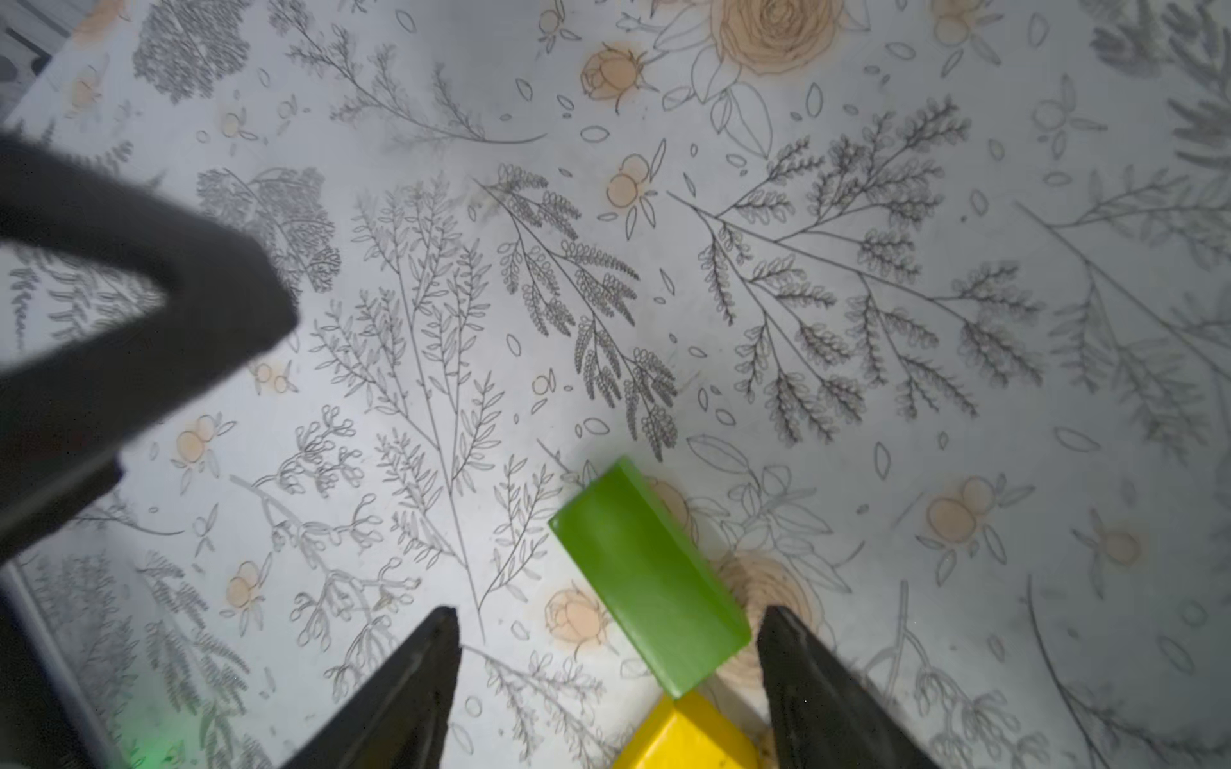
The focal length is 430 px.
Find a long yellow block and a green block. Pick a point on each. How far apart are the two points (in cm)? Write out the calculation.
Long yellow block: at (686, 735), depth ~ 12.3 cm
Green block: at (681, 618), depth ~ 12.1 cm
Difference across the image ~ 3.3 cm
Depth difference = 12.3 - 12.1 = 0.2 cm
Distance = sqrt(difference across the image**2 + depth difference**2) = sqrt(3.3**2 + 0.2**2) = 3.3 cm
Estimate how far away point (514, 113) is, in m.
0.153
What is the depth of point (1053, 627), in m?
0.121
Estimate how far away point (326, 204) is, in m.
0.165
